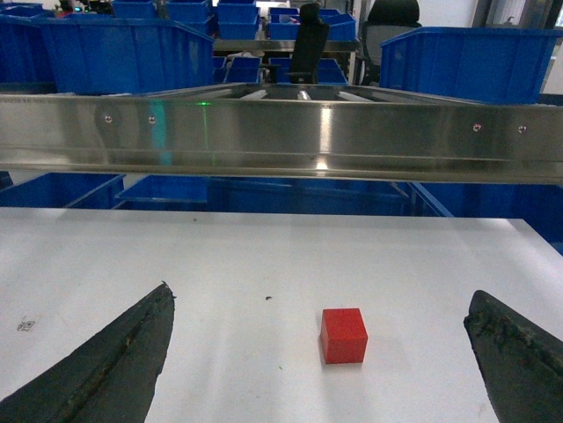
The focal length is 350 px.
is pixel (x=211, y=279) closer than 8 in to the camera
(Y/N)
N

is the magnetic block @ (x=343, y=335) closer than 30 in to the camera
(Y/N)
Y

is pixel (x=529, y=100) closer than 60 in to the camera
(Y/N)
Y

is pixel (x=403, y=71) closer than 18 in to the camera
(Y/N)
N

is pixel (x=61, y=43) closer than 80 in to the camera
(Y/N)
Y

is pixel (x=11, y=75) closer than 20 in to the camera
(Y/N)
N

